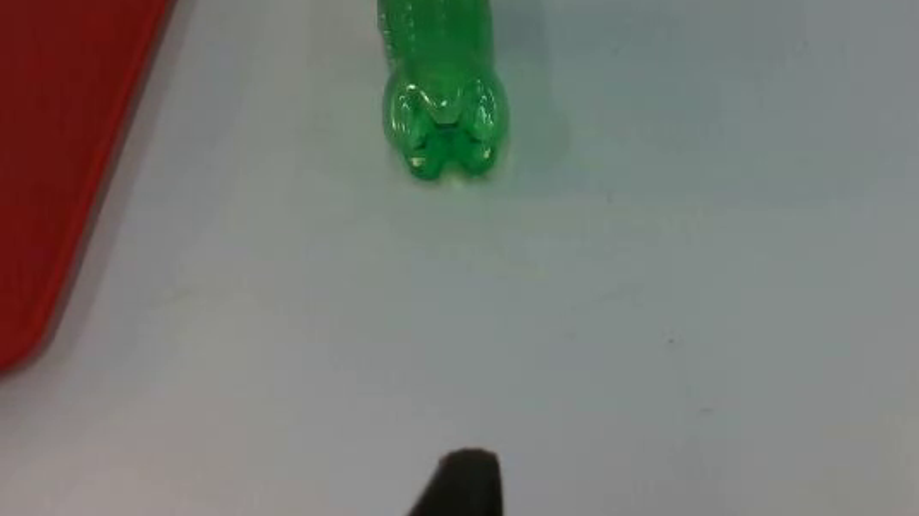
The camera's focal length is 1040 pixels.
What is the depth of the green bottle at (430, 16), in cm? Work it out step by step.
True size ≈ 5.6 cm
Endpoints: (380, 19), (490, 13)
Size in pixels = √((490 - 380)² + (19 - 13)²) = 110 px
Distance from the camera = focal length · true size / size in pixels = 1040 · 5.6 / 110 = 52.9 cm
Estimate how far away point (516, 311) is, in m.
0.470
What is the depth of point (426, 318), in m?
0.469
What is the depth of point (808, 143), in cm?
53.5
